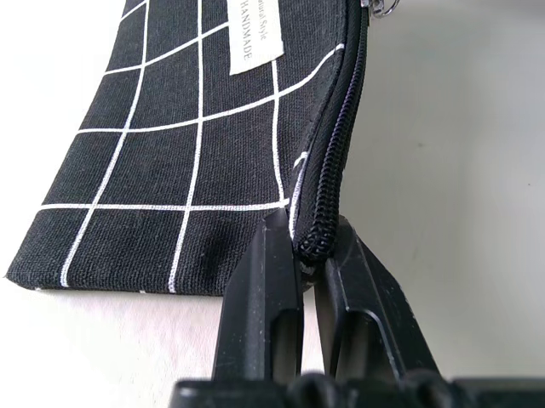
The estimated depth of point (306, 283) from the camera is 0.08 meters.
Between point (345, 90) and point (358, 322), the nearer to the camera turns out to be point (358, 322).
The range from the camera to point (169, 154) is 0.15 meters.
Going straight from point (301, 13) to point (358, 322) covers 0.12 meters.
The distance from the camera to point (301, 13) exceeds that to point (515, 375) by 0.03 meters.
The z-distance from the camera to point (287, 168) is 0.12 meters.
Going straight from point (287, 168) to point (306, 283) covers 0.05 meters.
